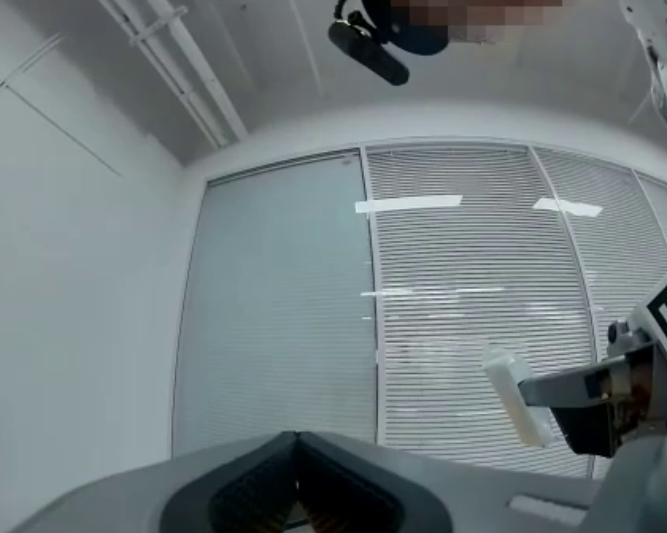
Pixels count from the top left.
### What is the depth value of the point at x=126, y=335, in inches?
38.0 in.

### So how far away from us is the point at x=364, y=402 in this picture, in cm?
91.1 cm.

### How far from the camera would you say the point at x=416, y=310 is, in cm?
106.3 cm.

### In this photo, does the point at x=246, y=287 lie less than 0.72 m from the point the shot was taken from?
No.

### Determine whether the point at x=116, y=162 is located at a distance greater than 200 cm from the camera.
No.

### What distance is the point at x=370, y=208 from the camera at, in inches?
52.1 in.

